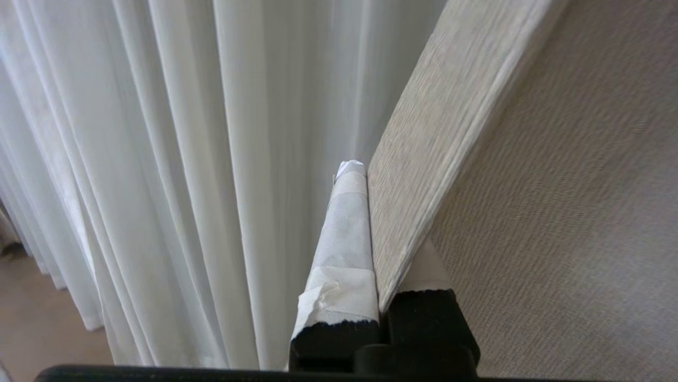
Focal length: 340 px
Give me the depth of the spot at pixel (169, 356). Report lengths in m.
It's 1.206 metres away.
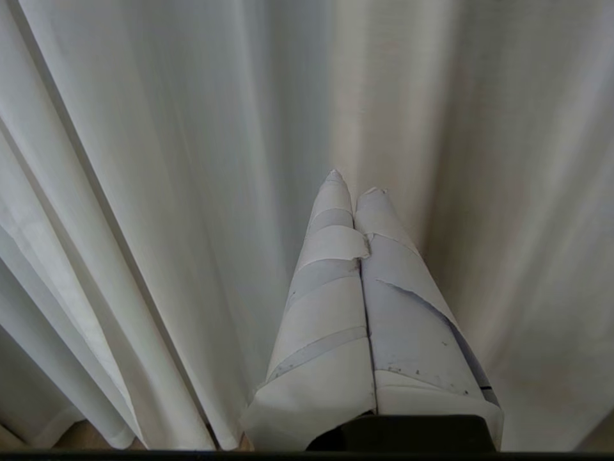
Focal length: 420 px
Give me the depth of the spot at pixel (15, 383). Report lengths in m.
It's 0.868 metres away.
